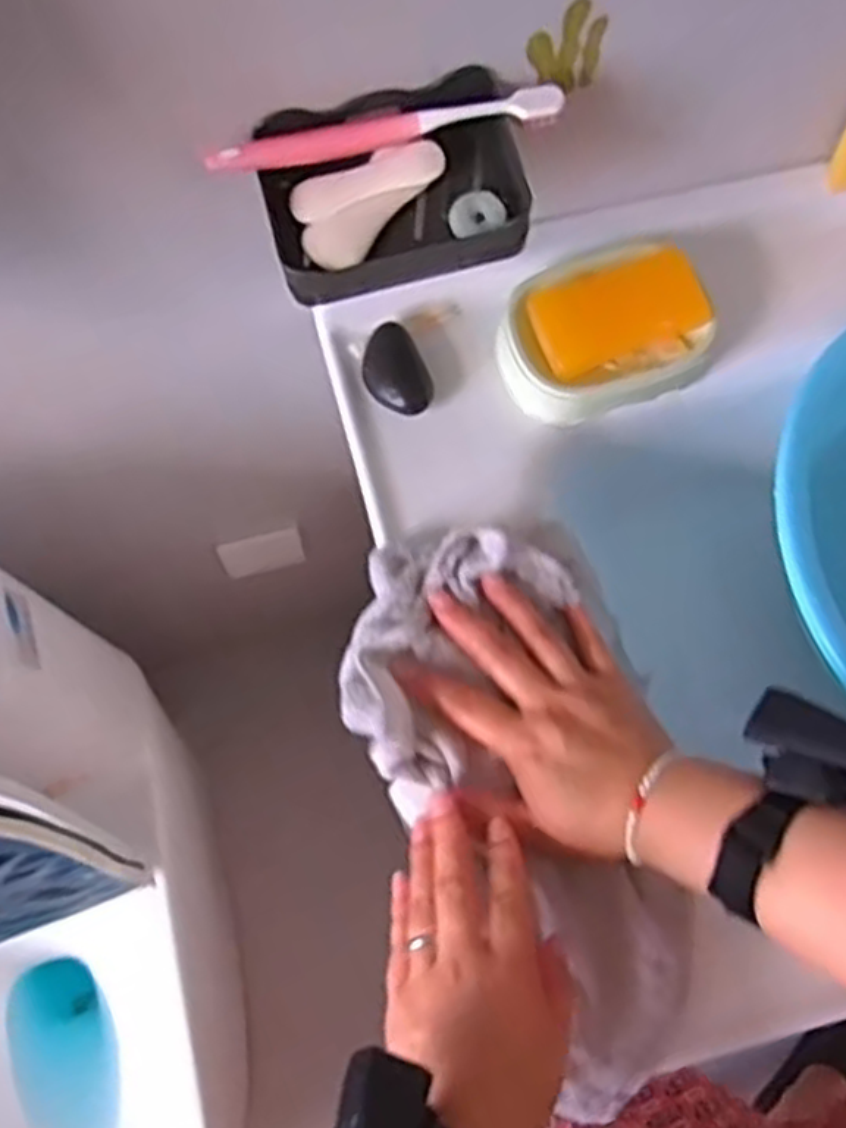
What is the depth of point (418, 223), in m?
0.496
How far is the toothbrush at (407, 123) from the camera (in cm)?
51.0
